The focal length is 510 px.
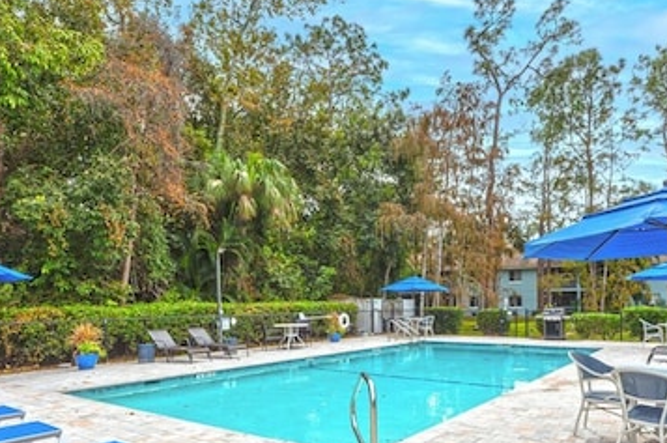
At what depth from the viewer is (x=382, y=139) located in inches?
908

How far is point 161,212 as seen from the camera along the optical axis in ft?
47.7

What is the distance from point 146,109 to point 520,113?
54.6 ft

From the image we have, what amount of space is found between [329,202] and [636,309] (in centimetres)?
1217

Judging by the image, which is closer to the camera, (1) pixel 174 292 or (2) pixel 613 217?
(2) pixel 613 217

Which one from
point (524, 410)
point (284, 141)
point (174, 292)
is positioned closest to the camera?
point (524, 410)

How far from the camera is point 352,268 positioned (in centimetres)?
2188

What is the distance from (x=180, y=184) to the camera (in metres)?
13.8

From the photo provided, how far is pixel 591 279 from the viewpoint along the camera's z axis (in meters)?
25.0

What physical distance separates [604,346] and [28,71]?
15.6 m

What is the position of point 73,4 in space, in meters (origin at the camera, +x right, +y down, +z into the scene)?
(-6.51, -5.37, 14.23)

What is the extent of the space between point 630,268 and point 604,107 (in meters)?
7.60

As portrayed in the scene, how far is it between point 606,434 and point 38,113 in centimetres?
1351

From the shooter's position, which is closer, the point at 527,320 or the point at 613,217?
the point at 613,217

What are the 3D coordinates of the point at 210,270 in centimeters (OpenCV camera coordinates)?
(-378, 158, 1619)

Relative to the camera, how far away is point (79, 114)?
44.4 feet

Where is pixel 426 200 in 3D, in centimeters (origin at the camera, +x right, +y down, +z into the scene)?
(382, -75, 2081)

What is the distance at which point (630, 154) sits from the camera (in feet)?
78.2

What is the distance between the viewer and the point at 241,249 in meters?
16.2

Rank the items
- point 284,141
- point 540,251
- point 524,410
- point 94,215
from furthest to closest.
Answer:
point 284,141 > point 94,215 > point 524,410 > point 540,251

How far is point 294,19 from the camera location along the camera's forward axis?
2108cm

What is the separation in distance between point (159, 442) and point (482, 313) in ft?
47.8

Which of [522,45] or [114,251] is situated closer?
[114,251]
